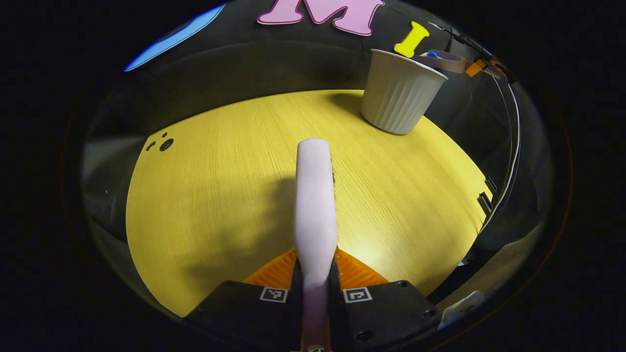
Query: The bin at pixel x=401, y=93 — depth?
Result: Approximately 26.7 centimeters
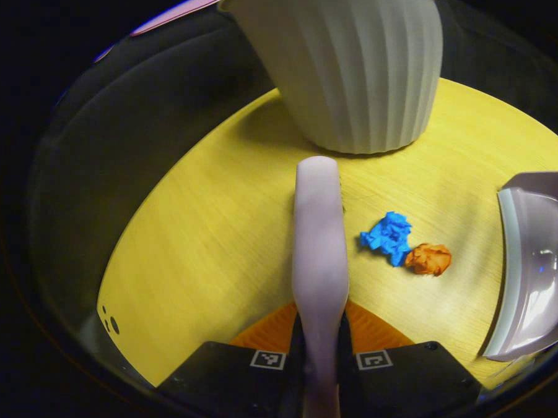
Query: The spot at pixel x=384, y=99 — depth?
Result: Approximately 12.3 centimeters
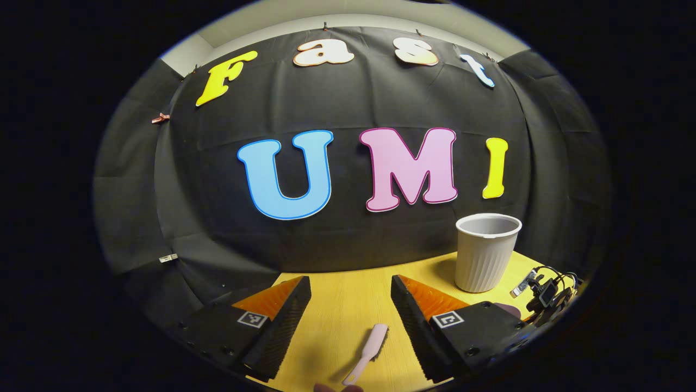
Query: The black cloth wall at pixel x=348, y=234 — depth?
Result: Approximately 61.0 centimeters
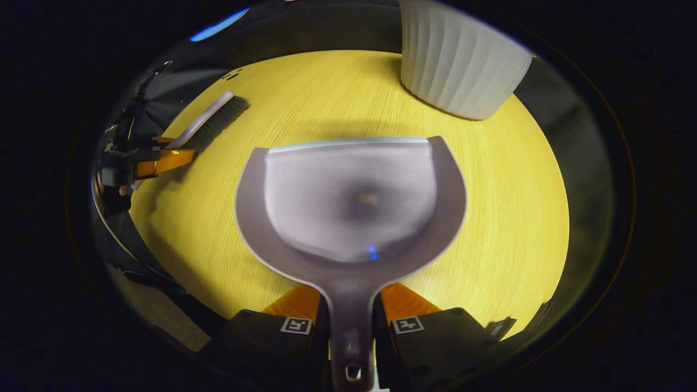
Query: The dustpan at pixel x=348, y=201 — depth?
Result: Approximately 16.6 centimeters
